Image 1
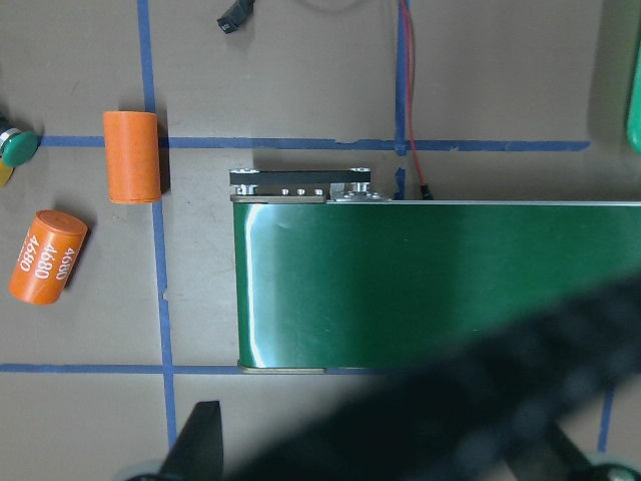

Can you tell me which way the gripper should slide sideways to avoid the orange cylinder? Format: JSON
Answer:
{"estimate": "right"}
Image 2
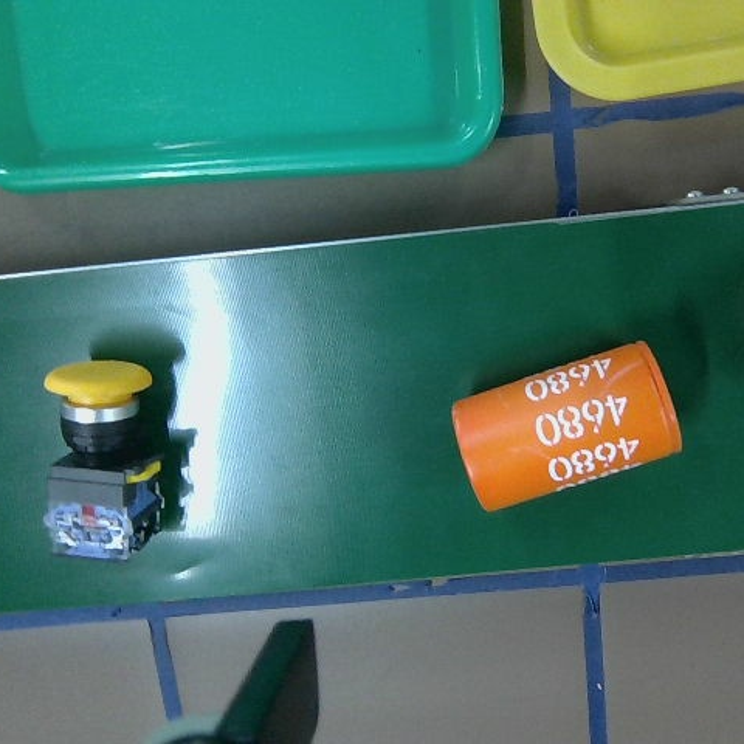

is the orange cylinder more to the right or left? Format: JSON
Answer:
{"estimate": "right"}
